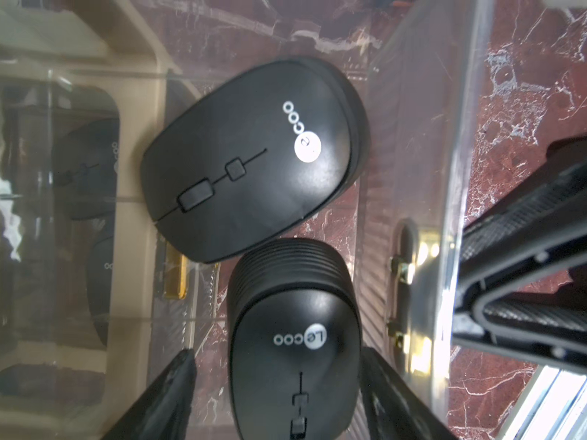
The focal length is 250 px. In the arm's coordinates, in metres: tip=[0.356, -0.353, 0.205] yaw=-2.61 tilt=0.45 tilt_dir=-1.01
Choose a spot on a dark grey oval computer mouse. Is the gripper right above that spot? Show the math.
Dark grey oval computer mouse: at (263, 151)
Where the gripper would land: (276, 358)
Offset right in the picture: about -0.004 m
Offset up in the picture: about 0.072 m
Picture right, in the arm's axes = (cos(yaw), sin(yaw)) = (cos(-2.61), sin(-2.61)) = (-0.862, -0.507)
Picture up, in the arm's axes = (-sin(yaw), cos(yaw)) = (0.507, -0.862)
Move = offset right * picture right + offset up * picture up = -0.004 * (-0.862, -0.507) + 0.072 * (0.507, -0.862) = (0.040, -0.060) m
Goal = tip + move = (0.356, -0.353) + (0.040, -0.060) = (0.396, -0.413) m
Length of the move = sqrt(0.040^2 + (-0.060)^2) = 0.072 m
Lined up (within 0.02 m)? 0.072 >= 0.02, so no
